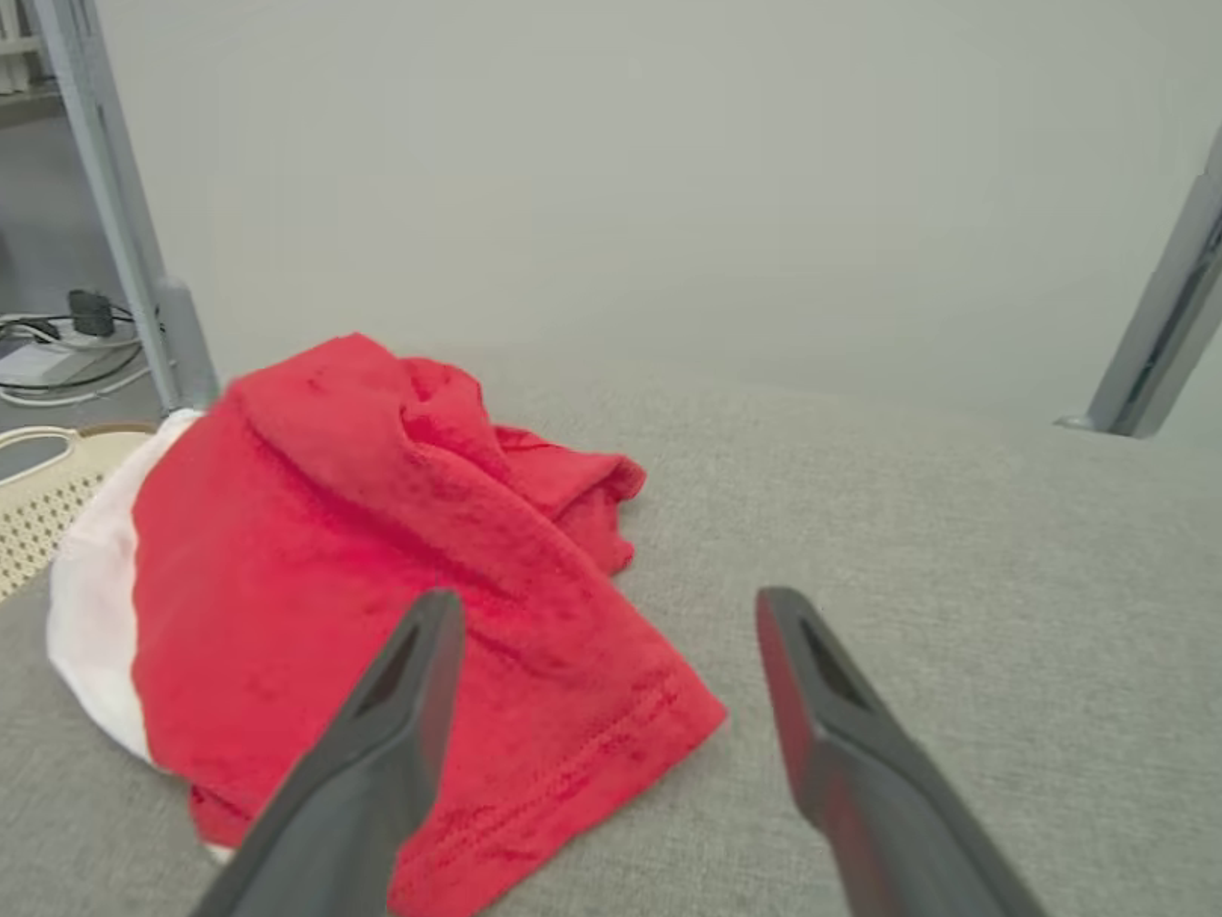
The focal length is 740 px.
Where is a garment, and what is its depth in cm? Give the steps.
Position in the image: (343, 497)
Endpoints: (183, 777), (615, 454)
Size in pixels = sqrt((615 - 183)^2 + (777 - 454)^2) = 539 px
Actual size: about 16.5 cm
Depth = focal length * actual size / size in pixels = 740 * 16.5 / 539 = 22.7 cm
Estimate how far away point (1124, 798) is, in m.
0.199
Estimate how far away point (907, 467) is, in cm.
34.3
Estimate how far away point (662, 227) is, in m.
0.687
